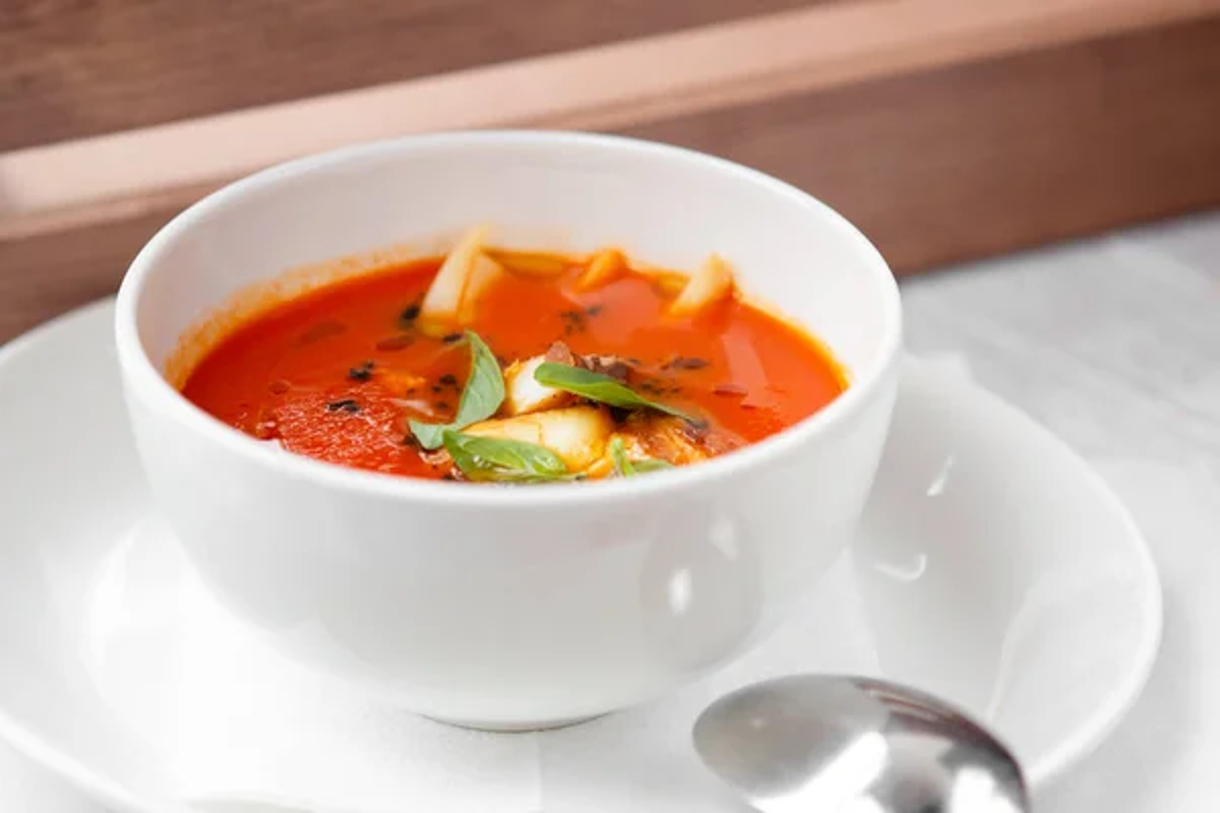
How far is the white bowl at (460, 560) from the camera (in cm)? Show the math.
Opposite edges: (119, 378), (899, 378)
True size: about 12.9 cm
Size in pixels = 899 - 119 = 780 px
Focal length: about 2940 px
Depth = focal length * true size / size in pixels = 2940 * 12.9 / 780 = 48.6 cm
